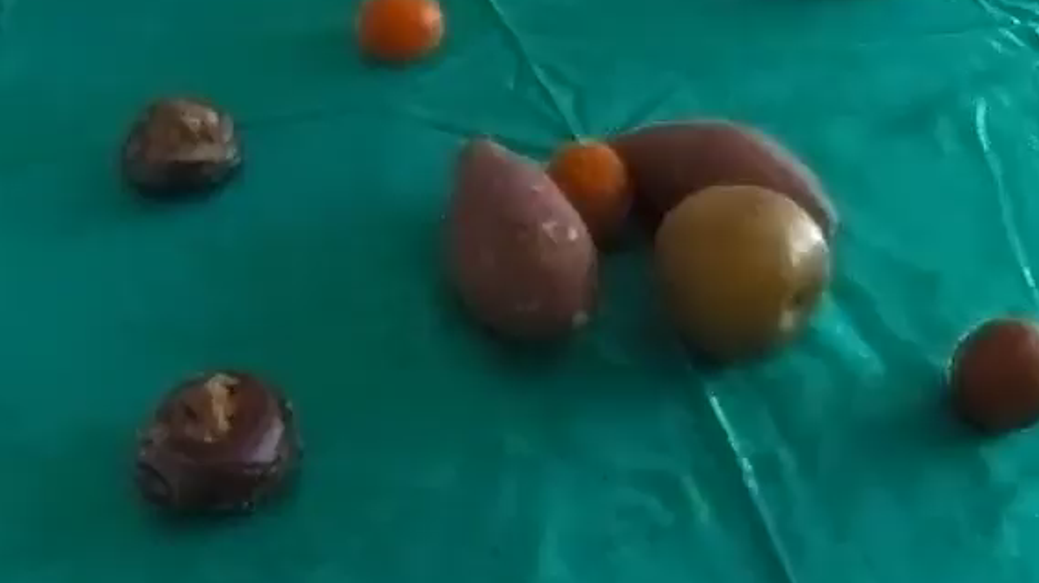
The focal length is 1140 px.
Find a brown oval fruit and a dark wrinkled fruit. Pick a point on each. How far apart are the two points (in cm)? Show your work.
Brown oval fruit: at (525, 271), depth ≈ 30.3 cm
Dark wrinkled fruit: at (217, 445), depth ≈ 27.6 cm
Difference across the image ≈ 8.9 cm
Depth difference = 30.3 − 27.6 = 2.7 cm
Straight-line distance = √(difference across the image² + depth difference²) = √(8.9² + 2.7²) = 9.3 cm
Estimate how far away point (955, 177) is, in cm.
38.4
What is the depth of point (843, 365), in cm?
31.8
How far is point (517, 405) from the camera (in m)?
0.309
